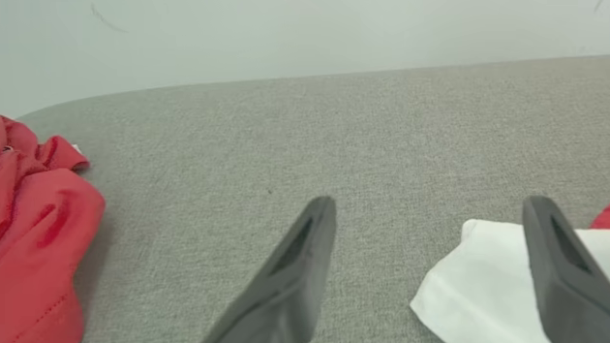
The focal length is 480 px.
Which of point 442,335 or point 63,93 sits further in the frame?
point 63,93

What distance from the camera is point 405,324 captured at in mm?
185

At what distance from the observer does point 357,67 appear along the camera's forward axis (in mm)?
573

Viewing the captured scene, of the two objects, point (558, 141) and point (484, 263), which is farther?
point (558, 141)

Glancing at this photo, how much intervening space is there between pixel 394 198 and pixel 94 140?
22.6cm

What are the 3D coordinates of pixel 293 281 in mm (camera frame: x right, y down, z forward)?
(-2, 18, 83)

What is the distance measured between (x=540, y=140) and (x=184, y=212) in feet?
0.671

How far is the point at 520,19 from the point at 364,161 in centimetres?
36.9

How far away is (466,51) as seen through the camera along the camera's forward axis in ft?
1.798

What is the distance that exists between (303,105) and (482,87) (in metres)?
0.134

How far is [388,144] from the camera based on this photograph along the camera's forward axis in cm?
28.7

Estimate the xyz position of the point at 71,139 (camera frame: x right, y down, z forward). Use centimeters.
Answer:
(-16.2, -2.4, 38.0)

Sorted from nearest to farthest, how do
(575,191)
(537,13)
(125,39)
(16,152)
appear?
(575,191)
(16,152)
(537,13)
(125,39)

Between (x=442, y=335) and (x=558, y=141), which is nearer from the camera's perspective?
(x=442, y=335)

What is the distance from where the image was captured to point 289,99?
372 mm

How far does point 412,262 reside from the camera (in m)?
0.208

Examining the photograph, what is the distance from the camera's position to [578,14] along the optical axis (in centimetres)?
50.7

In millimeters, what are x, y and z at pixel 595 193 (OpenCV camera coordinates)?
(146, 11, 217)

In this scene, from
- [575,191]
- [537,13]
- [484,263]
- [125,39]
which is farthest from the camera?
[125,39]

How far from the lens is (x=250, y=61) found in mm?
583

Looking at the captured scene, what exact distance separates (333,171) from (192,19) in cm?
36.4

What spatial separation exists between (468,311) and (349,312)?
0.051 metres

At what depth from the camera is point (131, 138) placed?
357 mm
